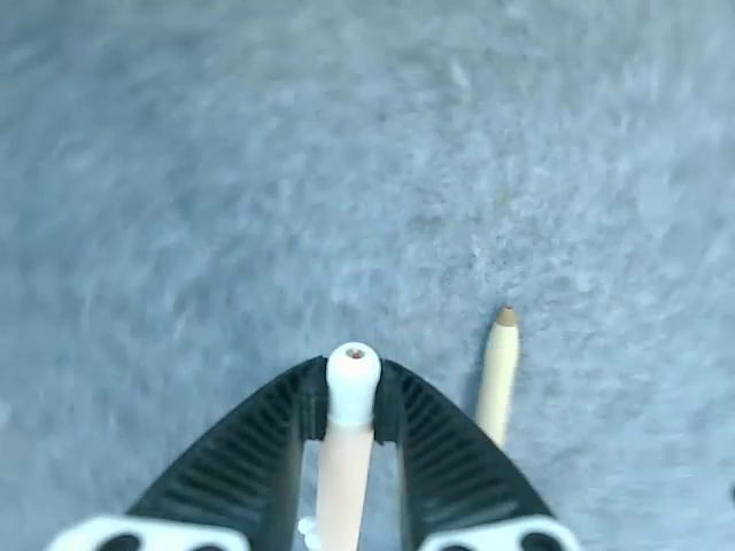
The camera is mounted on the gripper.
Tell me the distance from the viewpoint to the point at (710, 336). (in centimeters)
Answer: about 18 centimeters
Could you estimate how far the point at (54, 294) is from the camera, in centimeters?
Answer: about 19 centimeters
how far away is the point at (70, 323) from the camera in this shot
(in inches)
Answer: about 8 inches
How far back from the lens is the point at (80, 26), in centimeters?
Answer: about 15 centimeters
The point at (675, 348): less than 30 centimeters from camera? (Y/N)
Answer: Y
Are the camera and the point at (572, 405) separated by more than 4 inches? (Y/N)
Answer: Y
